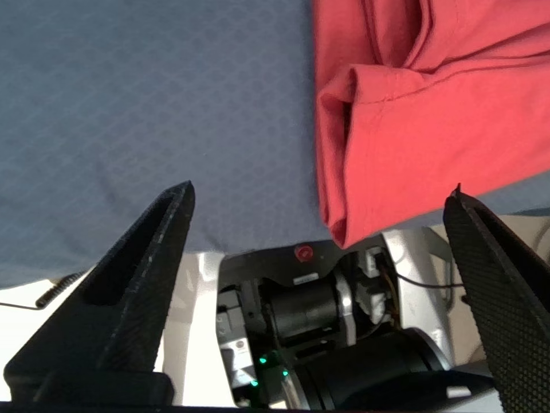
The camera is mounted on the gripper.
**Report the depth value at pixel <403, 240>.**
60.1 cm

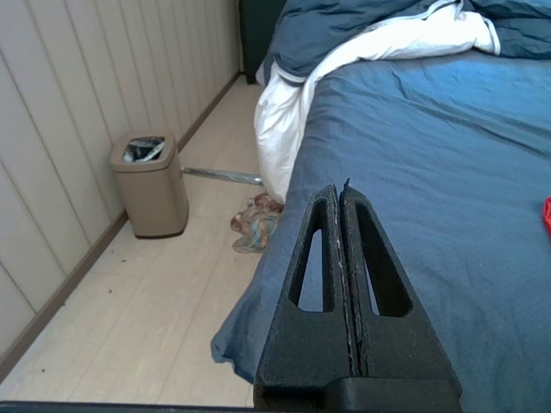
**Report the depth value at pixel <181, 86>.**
175.0 cm

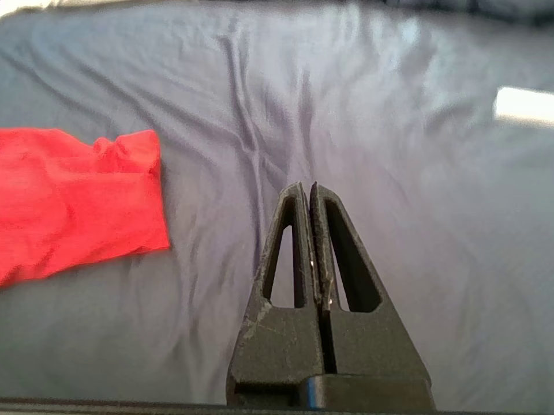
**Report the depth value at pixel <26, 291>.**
34.5 cm

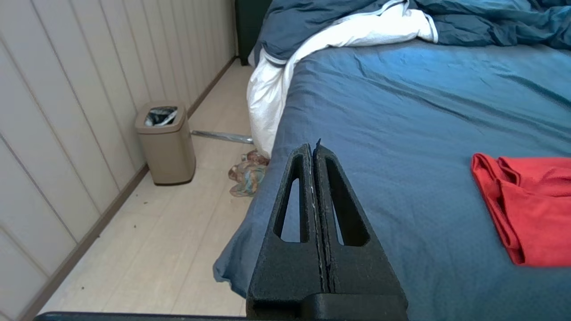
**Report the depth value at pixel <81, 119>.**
102.8 cm

